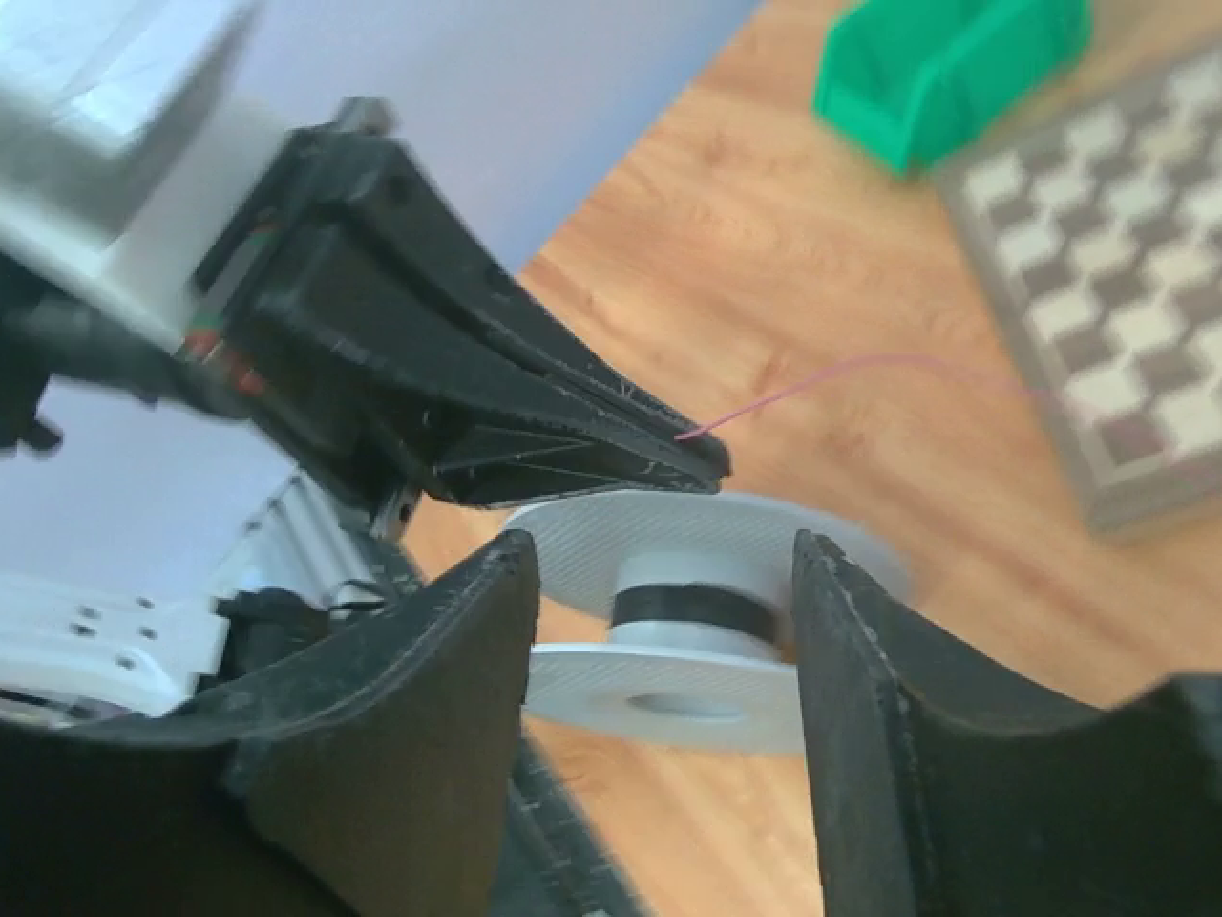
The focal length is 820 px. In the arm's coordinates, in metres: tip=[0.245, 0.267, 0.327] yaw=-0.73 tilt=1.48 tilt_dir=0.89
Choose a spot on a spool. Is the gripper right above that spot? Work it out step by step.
Spool: at (652, 698)
Where the gripper would land: (978, 827)
Offset right in the picture ≈ -0.095 m
Offset up in the picture ≈ 0.032 m
Picture right, in the arm's axes = (cos(yaw), sin(yaw)) = (cos(-0.73), sin(-0.73)) = (0.745, -0.667)
Picture up, in the arm's axes = (-sin(yaw), cos(yaw)) = (0.667, 0.745)
Move = offset right · picture right + offset up · picture up = -0.095 · (0.745, -0.667) + 0.032 · (0.667, 0.745) = (-0.049, 0.087) m
New position = tip + move = (0.245, 0.267) + (-0.049, 0.087) = (0.196, 0.354) m
Distance to move = √((-0.049)² + 0.087²) = 0.100 m
Lined up (within 0.02 m)? 0.100 ≥ 0.02, so no
